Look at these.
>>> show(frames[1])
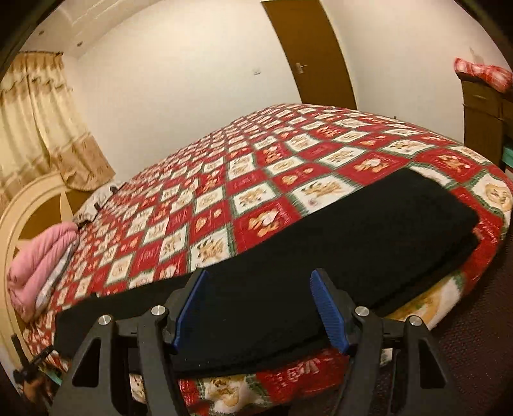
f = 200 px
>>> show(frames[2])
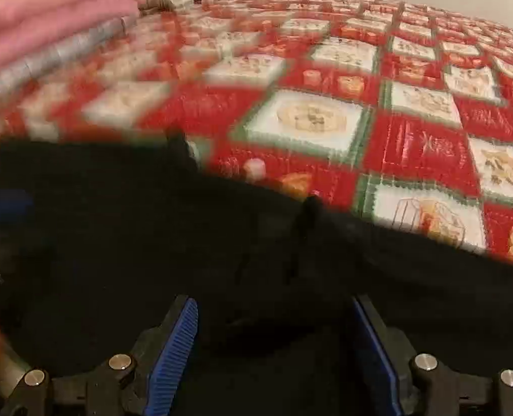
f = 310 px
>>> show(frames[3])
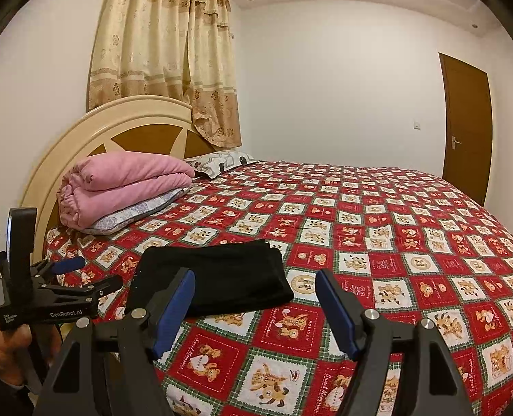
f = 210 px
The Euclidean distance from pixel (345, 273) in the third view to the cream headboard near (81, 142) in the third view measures 1.13 m.
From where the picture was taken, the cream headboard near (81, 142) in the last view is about 0.69 m away.
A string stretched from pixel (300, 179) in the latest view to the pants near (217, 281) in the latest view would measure 0.87 m.
